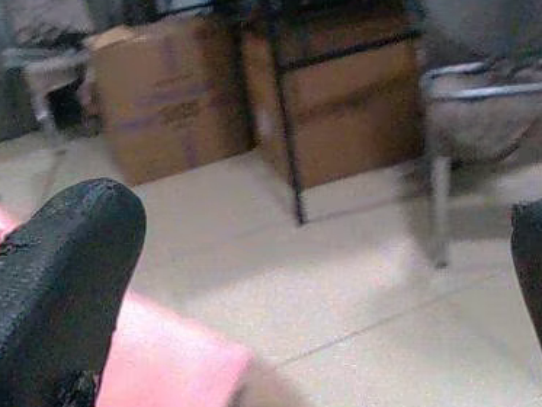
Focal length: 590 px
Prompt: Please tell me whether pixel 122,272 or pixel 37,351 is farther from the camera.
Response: pixel 122,272

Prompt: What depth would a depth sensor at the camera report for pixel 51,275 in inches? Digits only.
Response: 2.8

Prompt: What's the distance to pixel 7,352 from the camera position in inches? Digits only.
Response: 2.4

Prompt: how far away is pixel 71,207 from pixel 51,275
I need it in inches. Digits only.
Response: 0.7

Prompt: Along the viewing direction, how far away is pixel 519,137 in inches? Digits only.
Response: 48.9

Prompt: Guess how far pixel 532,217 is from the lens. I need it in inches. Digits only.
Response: 3.6

